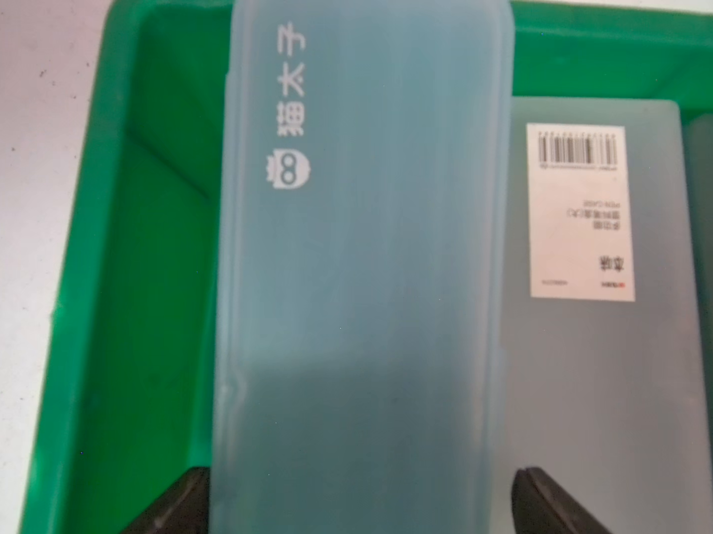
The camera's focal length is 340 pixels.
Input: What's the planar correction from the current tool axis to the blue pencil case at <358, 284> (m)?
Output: The gripper should go 0.005 metres left and 0.052 metres up.
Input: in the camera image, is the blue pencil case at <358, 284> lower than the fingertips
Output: No.
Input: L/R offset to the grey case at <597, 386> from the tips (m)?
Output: 0.076 metres right or so.
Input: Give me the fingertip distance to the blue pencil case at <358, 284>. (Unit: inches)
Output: 2.2 inches in a straight line.
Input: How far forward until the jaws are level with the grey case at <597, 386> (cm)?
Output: Roughly 2.9 centimetres.
